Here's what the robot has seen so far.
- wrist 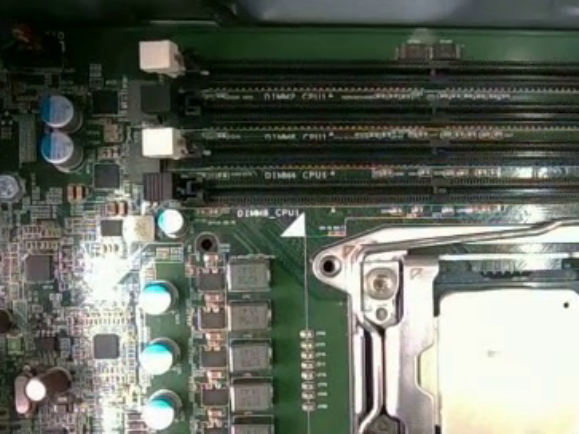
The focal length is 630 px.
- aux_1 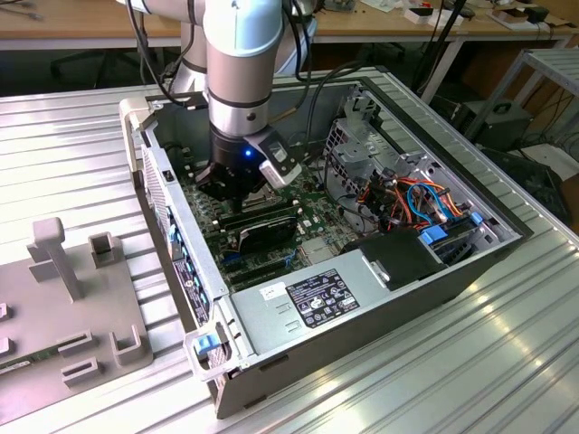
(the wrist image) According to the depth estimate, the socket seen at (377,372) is 0.163 m from the camera.
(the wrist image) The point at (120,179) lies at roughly 0.171 m from the camera.
